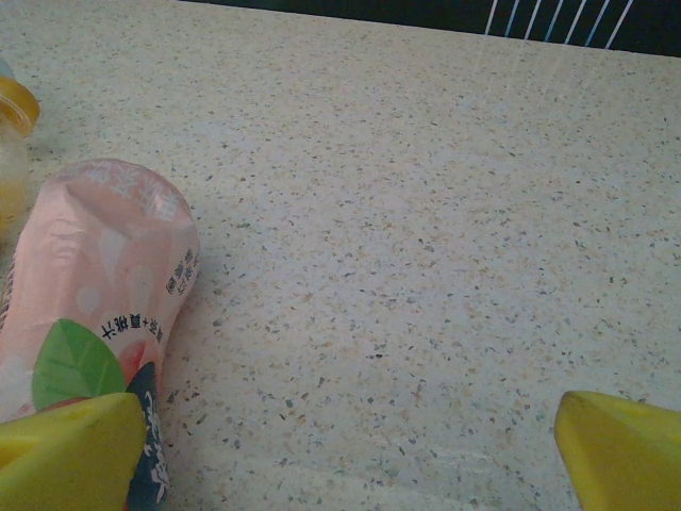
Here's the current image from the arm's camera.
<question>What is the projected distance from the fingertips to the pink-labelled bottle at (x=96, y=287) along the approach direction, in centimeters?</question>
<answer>Looks like 4.1 centimeters.</answer>
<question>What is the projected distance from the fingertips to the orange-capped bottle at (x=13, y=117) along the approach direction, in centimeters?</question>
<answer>Looks like 17.2 centimeters.</answer>
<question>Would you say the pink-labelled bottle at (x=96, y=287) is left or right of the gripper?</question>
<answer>Confirmed: left.</answer>
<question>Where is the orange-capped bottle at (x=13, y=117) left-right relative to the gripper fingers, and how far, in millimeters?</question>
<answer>Just about 185 millimeters left.</answer>
